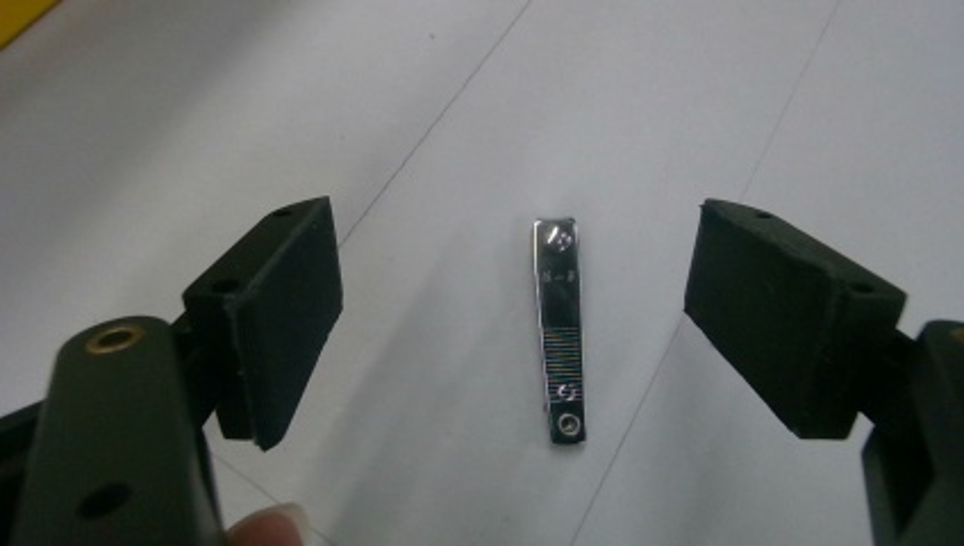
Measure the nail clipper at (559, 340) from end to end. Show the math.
Physical span ≈ 5.7 cm
Endpoints: (553, 218), (565, 443)
Apparent span = √((565 − 553)² + (443 − 218)²) = 225 px
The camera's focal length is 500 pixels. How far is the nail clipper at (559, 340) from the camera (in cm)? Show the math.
Distance = focal length × physical span ÷ apparent span = 500 × 5.7 ÷ 225 = 12.7 cm
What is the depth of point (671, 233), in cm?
14.3
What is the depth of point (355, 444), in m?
0.123
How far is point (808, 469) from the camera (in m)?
0.122
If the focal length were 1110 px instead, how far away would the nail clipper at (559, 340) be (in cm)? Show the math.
Distance = focal length × physical span ÷ apparent span = 1110 × 5.7 ÷ 225 = 28.1 cm
